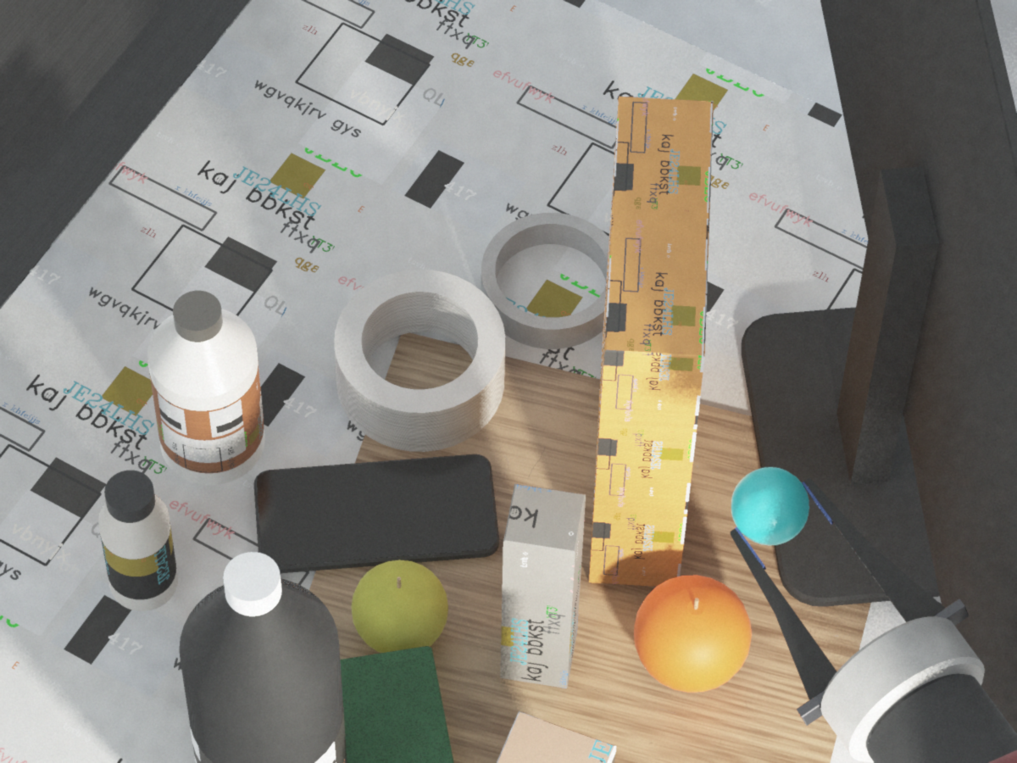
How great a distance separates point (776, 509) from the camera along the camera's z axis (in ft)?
5.94

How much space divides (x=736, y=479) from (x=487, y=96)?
0.35 metres

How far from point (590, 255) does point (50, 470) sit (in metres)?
0.39

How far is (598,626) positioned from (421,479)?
0.502 feet

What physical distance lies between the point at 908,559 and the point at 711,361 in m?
0.20

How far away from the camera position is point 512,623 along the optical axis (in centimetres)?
202.9

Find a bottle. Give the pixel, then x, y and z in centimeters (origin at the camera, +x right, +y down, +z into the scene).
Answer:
[206,391], at (-18.8, 0.6, 207.7)

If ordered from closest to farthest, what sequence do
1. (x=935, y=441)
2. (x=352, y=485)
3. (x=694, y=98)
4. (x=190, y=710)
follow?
(x=190, y=710) → (x=935, y=441) → (x=352, y=485) → (x=694, y=98)

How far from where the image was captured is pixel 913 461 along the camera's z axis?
2.08 m

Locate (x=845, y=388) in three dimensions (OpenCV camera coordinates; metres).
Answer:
(0.216, 0.005, 2.148)

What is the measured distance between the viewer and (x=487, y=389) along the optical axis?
7.080 feet

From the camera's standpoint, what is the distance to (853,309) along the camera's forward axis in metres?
2.23

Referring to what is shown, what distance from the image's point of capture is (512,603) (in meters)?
2.01

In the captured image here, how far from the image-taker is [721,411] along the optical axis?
2.20 metres

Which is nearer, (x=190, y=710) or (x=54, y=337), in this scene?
(x=190, y=710)

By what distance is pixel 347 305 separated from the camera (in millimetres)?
2184

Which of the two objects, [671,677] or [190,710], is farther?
[671,677]

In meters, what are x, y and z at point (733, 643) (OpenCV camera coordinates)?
(0.138, 0.160, 2.047)
